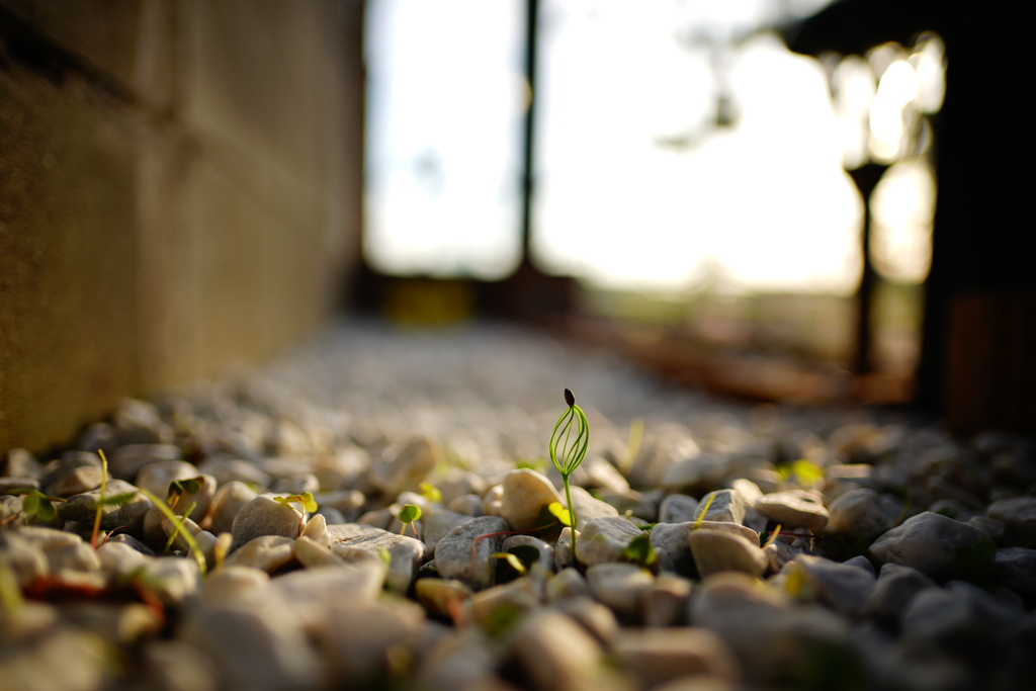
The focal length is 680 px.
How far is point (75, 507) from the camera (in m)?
0.241
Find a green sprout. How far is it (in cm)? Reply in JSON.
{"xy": [569, 452], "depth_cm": 28.2}
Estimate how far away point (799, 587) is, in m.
0.203
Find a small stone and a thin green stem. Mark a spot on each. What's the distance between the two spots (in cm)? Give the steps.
Small stone: at (927, 544), depth ≈ 22.9 cm
Thin green stem: at (571, 516), depth ≈ 22.8 cm
Gap in the image plane ≈ 12.1 cm
Depth gap = 22.9 - 22.8 = 0.1 cm
Straight-line distance = √(gap in the image plane² + depth gap²) = √(12.1² + 0.1²) = 12.1 cm
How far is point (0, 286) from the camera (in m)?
0.265
